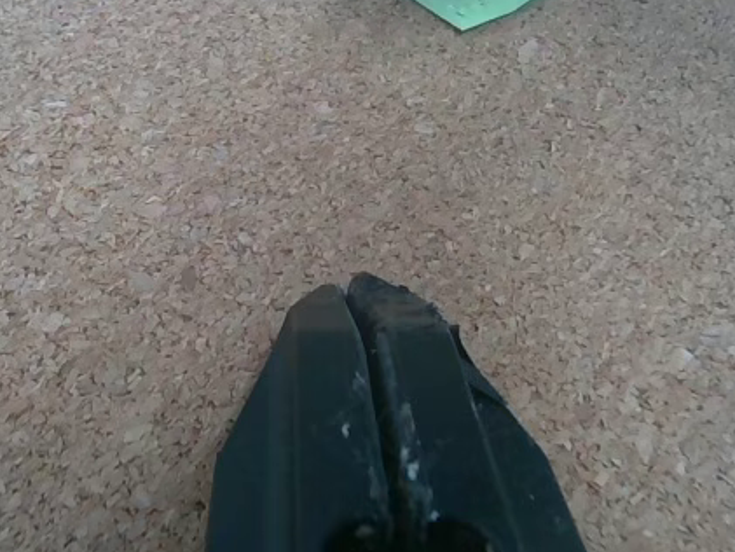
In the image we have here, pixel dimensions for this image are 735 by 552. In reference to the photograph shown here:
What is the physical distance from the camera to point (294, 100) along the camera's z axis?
127mm

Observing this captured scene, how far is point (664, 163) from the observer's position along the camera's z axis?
13.1 cm

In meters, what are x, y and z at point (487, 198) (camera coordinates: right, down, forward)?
(0.020, -0.013, 0.121)

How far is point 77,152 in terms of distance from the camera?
114 mm

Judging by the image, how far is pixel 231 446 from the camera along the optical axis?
0.226 feet

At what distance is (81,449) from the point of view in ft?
0.29

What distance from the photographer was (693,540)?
3.78 inches

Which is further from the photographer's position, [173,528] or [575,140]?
[575,140]

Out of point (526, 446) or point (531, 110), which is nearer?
point (526, 446)

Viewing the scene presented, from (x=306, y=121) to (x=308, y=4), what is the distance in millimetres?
34

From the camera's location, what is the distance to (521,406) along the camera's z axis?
0.335 ft

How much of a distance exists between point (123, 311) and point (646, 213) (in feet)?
0.29

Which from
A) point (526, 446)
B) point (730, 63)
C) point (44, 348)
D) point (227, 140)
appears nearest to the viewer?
point (526, 446)

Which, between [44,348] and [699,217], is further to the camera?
[699,217]

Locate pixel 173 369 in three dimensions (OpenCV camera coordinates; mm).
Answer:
(-28, 13, 97)

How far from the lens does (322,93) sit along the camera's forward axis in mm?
129

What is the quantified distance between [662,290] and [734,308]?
0.45 inches

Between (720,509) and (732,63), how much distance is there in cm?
9.6

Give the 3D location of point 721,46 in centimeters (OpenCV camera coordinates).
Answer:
(7.5, -4.9, 15.2)

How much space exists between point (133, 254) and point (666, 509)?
0.277 ft

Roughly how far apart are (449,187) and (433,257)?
15 mm

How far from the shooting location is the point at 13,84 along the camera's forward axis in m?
0.12

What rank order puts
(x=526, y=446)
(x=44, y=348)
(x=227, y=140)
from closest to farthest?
1. (x=526, y=446)
2. (x=44, y=348)
3. (x=227, y=140)
